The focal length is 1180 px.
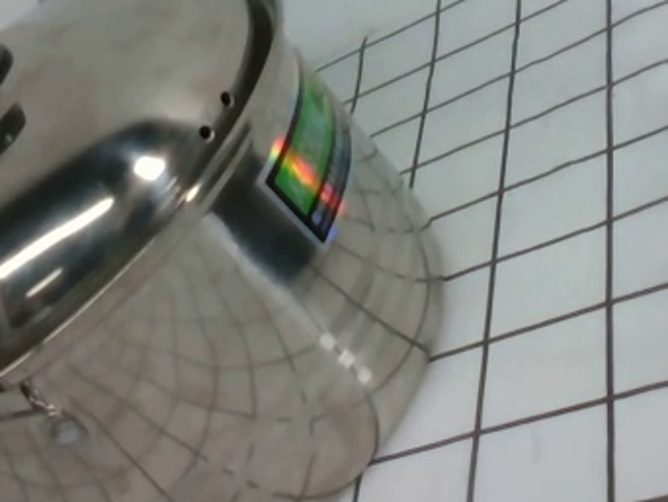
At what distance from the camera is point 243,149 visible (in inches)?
14.40

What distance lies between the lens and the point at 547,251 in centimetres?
44.2

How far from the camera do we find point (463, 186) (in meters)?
0.50

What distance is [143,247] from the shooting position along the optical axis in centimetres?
34.3

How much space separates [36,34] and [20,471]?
0.495 feet

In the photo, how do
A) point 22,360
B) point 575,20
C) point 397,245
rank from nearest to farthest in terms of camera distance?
point 22,360, point 397,245, point 575,20

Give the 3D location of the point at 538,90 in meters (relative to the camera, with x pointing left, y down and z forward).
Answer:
(-0.089, -0.070, 0.514)

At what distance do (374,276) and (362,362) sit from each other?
3.0 cm

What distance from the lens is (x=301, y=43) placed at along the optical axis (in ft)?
2.17

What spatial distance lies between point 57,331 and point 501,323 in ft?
0.55

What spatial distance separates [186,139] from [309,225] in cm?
5.6

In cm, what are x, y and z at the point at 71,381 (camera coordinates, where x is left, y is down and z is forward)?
(7.8, 3.9, 35.3)

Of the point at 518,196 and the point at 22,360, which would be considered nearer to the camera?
the point at 22,360

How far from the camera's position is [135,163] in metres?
0.35

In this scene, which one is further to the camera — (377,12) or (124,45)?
(377,12)

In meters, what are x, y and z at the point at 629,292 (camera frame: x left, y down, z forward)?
(-0.100, 0.014, 0.403)

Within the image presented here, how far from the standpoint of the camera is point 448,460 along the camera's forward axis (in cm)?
40.4

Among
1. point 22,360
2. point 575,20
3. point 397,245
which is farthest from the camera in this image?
point 575,20

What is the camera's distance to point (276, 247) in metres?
0.38

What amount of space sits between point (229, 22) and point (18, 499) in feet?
0.56

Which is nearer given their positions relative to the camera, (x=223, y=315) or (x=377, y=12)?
(x=223, y=315)

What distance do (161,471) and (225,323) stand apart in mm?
56

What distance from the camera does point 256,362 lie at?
1.242 feet
